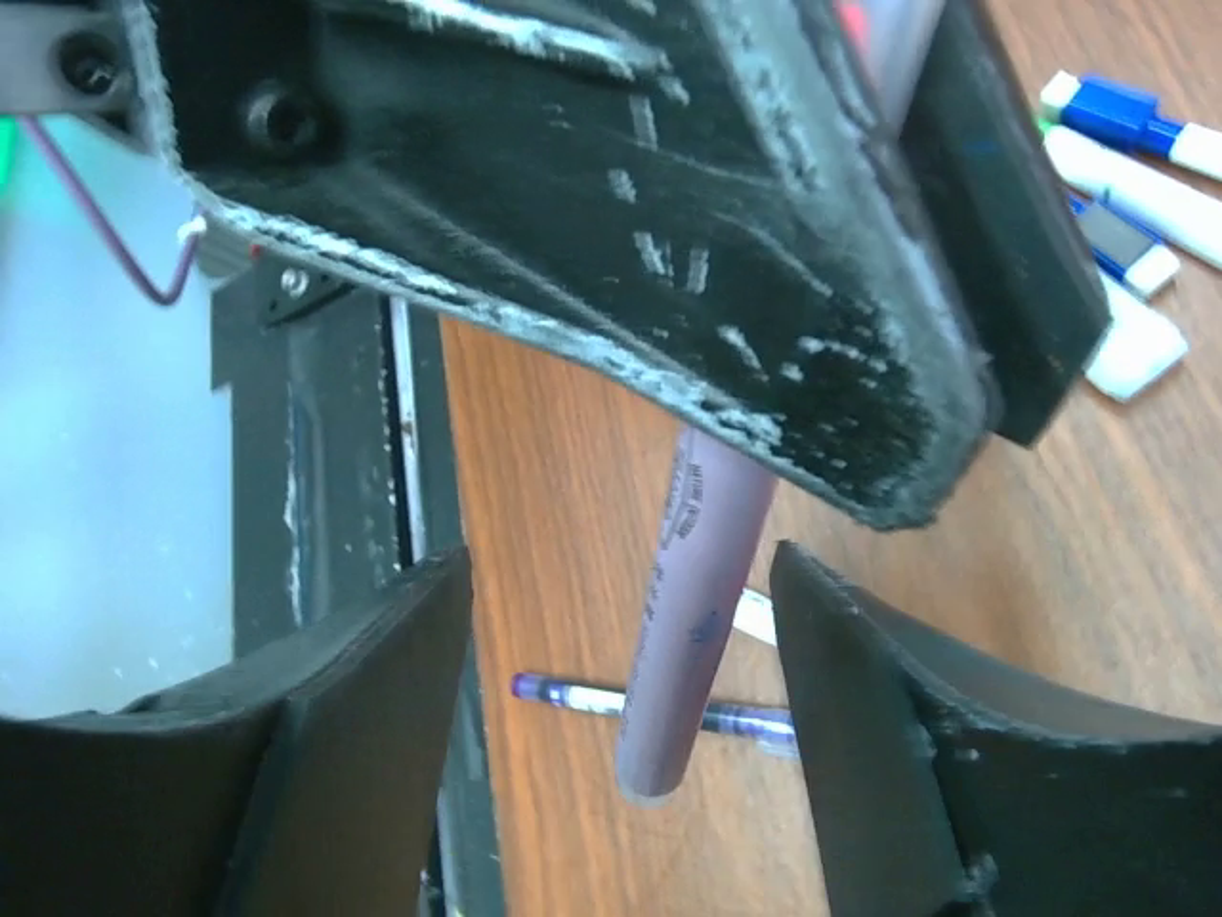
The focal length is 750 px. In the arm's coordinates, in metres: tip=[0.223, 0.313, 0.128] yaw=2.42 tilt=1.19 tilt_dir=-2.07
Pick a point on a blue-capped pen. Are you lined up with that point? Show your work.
Blue-capped pen: pixel (1117, 115)
Spot straight below the gripper: (790, 602)
Error right in the image ~ 0.111 m
Error up in the image ~ 0.135 m
Image right, in the arm's axes = (cos(yaw), sin(yaw)) = (cos(2.42), sin(2.42)) = (-0.751, 0.661)
Image up, in the arm's axes = (-sin(yaw), cos(yaw)) = (-0.661, -0.751)
Move = error right * image right + error up * image up = 0.111 * (-0.751, 0.661) + 0.135 * (-0.661, -0.751) = (-0.173, -0.028) m
Target = tip + move = (0.223, 0.313) + (-0.173, -0.028) = (0.050, 0.285) m
Distance to move = sqrt((-0.173)**2 + (-0.028)**2) = 0.175 m
Lined up (within 0.02 m)? 0.175 >= 0.02, so no
